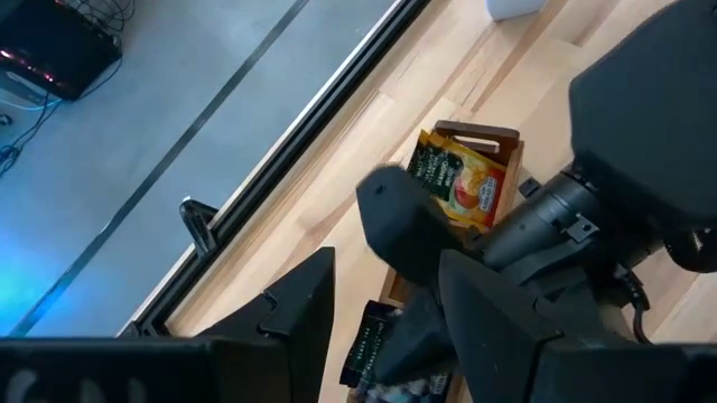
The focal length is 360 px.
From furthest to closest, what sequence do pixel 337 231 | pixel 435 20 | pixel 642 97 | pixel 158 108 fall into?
pixel 158 108
pixel 435 20
pixel 337 231
pixel 642 97

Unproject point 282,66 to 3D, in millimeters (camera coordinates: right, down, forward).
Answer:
(-388, -685, 1797)

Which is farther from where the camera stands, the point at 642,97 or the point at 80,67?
the point at 80,67

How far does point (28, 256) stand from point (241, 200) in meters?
2.351

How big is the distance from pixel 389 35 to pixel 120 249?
188.0 centimetres

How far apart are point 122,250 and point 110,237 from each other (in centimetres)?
13.1

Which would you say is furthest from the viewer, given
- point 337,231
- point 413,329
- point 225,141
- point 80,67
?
point 80,67

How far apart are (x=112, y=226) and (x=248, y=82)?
1.021 metres

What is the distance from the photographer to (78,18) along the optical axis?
2133 mm

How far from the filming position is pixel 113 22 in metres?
2.473

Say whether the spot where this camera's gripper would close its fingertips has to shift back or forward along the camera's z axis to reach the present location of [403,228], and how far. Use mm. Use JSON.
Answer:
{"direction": "forward", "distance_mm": 40}

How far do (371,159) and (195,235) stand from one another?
0.215 metres

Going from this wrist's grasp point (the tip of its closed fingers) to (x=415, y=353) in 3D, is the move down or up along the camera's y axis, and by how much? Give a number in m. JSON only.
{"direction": "down", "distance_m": 0.065}

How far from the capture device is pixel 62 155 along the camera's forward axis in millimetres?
2208

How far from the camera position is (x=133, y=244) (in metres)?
1.765

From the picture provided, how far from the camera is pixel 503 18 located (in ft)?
1.300

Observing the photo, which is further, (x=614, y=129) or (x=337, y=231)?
(x=337, y=231)

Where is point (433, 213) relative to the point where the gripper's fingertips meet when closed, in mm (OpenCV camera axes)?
(21, -15, 47)

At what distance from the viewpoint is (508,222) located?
19.1cm

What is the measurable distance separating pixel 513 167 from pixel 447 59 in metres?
0.176

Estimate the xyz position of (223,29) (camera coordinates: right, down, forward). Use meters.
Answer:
(-0.787, -1.001, 2.062)

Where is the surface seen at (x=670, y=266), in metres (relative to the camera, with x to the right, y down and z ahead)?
(0.239, 0.048, 0.277)

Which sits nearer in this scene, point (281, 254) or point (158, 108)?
point (281, 254)

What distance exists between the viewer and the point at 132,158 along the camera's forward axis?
6.469 feet

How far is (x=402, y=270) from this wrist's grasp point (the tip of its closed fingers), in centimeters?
4.8

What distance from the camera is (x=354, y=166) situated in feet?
1.330

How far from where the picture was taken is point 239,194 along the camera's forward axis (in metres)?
0.426
